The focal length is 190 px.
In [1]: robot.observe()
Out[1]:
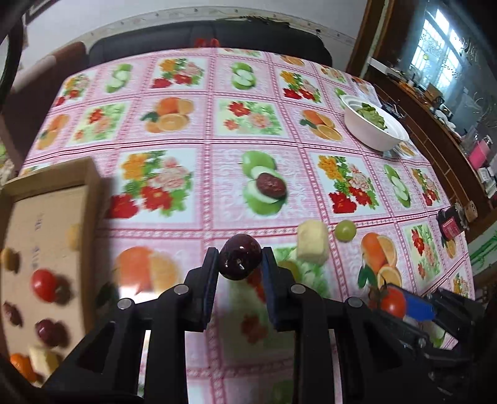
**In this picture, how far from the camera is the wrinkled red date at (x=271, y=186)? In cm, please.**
around 18.6 centimeters

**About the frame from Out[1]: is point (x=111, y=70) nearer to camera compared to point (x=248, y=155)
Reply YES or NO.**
NO

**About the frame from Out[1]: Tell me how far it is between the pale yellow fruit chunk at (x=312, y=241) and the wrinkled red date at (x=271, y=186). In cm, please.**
around 6.9 centimeters

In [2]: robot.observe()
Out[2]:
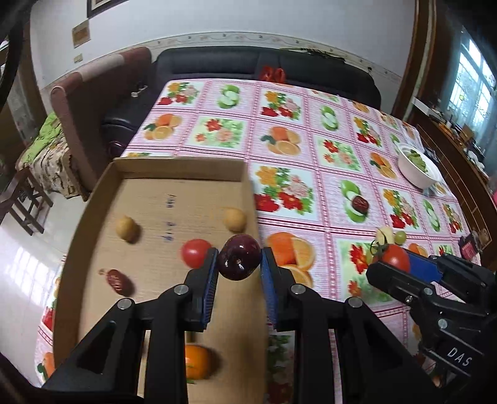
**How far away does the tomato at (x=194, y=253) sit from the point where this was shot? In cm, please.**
around 17.6 centimeters

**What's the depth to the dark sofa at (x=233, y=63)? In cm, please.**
around 111.0 centimeters

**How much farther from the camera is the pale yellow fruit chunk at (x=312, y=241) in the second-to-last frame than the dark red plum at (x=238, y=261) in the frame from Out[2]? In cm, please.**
3.7 centimeters

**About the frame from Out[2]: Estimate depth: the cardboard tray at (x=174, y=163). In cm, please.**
around 25.3 centimeters

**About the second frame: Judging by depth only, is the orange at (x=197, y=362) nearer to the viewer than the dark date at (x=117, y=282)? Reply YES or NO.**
YES

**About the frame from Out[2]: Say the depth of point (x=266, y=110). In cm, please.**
around 39.1 centimeters

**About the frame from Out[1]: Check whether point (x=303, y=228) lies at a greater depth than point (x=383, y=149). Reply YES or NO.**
NO

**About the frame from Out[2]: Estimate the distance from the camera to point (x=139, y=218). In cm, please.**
around 22.5 centimeters

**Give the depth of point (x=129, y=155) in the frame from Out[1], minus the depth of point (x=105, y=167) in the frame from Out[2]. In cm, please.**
-93.6 centimeters

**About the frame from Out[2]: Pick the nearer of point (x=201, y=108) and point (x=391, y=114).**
point (x=201, y=108)

